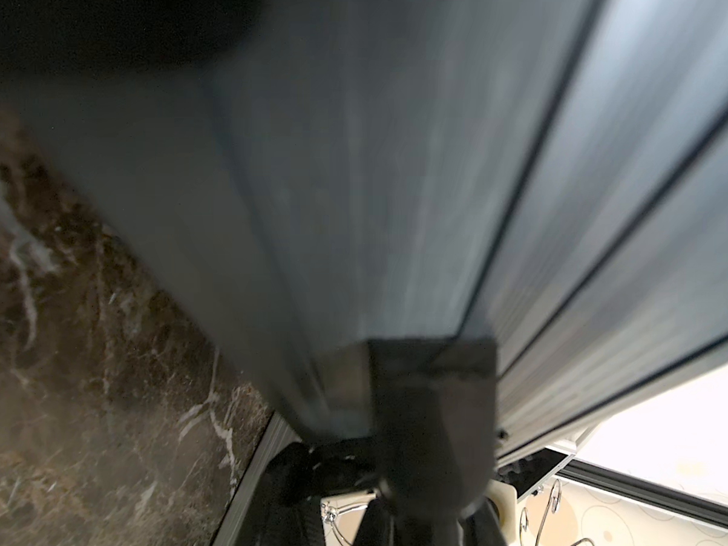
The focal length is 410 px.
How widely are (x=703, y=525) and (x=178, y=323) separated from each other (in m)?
1.004

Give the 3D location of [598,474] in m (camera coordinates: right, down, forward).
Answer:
(0.466, 0.375, 0.737)

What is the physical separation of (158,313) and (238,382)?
0.098 m

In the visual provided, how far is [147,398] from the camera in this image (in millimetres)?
171

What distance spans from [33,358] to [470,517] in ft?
0.387

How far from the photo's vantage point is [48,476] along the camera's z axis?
0.134m

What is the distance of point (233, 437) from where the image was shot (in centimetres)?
26.3

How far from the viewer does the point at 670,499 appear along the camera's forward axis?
703mm

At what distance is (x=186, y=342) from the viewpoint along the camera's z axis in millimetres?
188

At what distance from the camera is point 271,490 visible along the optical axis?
110 mm

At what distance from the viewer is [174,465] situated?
204mm

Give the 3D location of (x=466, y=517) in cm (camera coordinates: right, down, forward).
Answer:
(1.8, 4.0, 6.7)

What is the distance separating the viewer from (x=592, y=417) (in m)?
0.081

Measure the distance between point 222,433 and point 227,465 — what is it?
0.098 feet

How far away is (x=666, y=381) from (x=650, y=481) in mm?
916

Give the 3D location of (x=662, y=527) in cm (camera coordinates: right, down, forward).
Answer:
(57.3, 45.9, 69.0)

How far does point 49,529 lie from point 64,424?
0.110 ft

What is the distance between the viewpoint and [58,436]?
134mm
